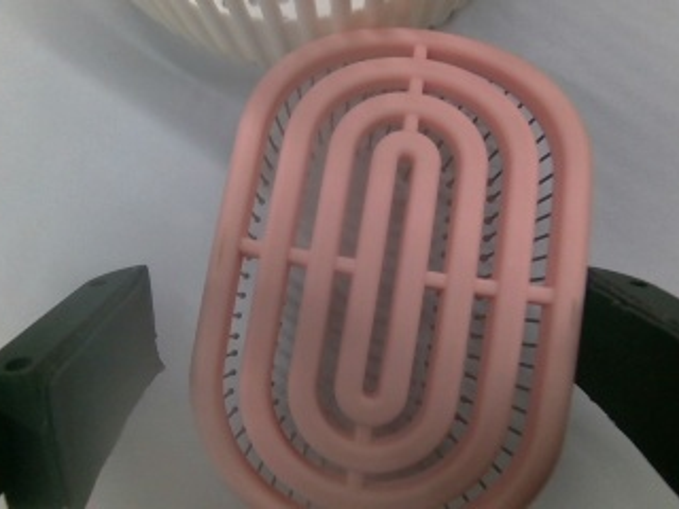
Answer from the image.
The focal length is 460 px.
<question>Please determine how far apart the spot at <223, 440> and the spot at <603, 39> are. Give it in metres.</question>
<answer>Approximately 0.144 m.</answer>
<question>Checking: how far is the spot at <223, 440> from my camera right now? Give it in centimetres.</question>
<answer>Approximately 9.1 cm.</answer>
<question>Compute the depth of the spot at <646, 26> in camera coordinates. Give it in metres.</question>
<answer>Approximately 0.132 m.</answer>
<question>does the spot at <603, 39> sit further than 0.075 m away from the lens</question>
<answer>Yes.</answer>
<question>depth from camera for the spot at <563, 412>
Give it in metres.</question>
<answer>Approximately 0.088 m.</answer>
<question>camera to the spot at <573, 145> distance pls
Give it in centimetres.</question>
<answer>Approximately 9.3 cm.</answer>
